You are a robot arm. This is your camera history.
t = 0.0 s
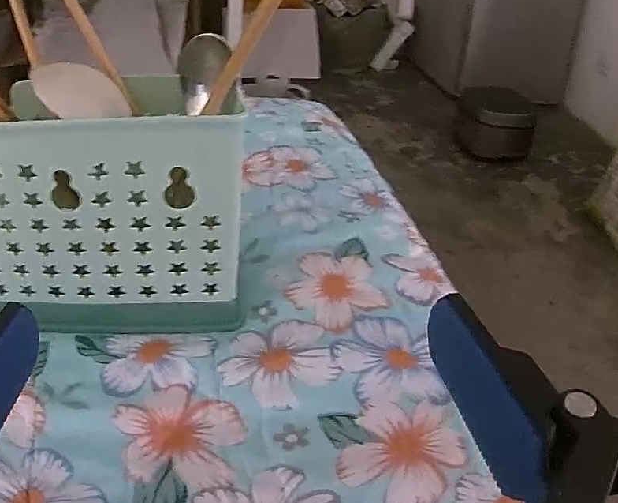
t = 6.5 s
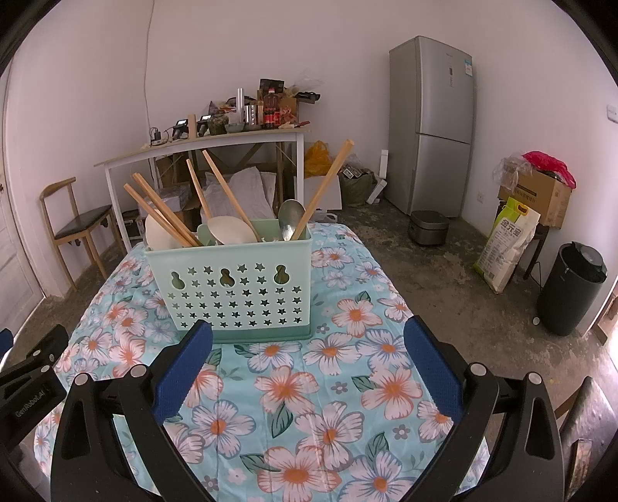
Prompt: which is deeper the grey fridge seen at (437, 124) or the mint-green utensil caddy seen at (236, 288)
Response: Probably the grey fridge.

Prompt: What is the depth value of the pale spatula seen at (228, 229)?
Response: Estimated at 238 mm.

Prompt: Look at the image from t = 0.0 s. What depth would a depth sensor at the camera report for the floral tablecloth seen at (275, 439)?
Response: 246 mm, roughly.

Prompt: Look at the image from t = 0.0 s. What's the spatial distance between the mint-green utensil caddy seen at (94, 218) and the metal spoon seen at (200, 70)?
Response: It comes to 98 mm.

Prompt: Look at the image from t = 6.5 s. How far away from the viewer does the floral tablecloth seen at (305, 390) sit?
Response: The camera is 233 mm from the floral tablecloth seen at (305, 390).

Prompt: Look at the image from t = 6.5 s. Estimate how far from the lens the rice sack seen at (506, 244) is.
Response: Depth: 999 mm.

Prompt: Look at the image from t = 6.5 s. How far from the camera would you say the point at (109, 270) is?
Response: I'd estimate 1268 mm.

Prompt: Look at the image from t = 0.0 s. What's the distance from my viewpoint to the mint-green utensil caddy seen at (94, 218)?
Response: Roughly 237 mm from the viewpoint.

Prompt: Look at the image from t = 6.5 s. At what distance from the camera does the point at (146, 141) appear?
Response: Its depth is about 1960 mm.

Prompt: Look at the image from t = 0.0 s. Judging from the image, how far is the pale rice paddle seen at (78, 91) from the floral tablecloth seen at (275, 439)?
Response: It's about 207 mm.

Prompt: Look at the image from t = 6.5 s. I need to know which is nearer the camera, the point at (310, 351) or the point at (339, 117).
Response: The point at (310, 351) sits closer.

